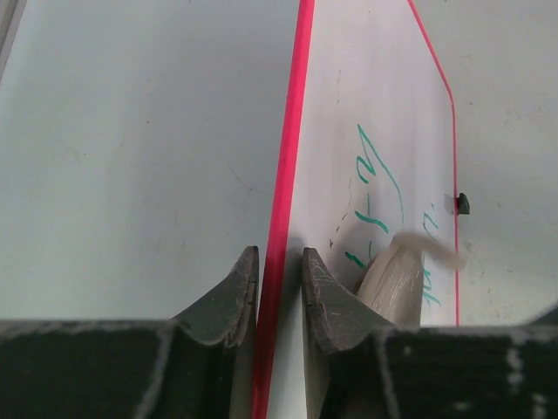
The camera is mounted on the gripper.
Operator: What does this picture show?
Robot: Two dark gripper fingers straddle the red edge of a whitish panel with green handwriting-like marks, with a blurry beige object beside it and a pale surface behind.
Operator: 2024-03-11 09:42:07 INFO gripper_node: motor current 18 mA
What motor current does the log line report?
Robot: 18 mA
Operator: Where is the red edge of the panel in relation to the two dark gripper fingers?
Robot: The red edge is between the two gripper fingers.
Operator: From the camera, how far is the point @ (462, 203)?
Robot: 41.3 cm
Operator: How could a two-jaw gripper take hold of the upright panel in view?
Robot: Pinch its thin edge
Operator: The surface at (186, 273) — depth?
Robot: 34.6 cm
